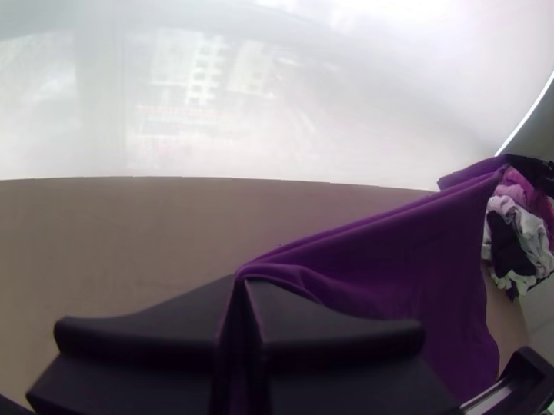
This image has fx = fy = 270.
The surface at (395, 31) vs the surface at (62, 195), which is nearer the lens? The surface at (62, 195)
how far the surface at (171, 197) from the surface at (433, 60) Approx. 0.668 m
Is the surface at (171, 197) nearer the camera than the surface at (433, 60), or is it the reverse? The surface at (171, 197)
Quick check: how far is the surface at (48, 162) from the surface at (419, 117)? Approx. 0.886 m
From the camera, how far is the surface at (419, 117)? Approx. 0.631 m
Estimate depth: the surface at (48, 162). Approx. 0.359 m
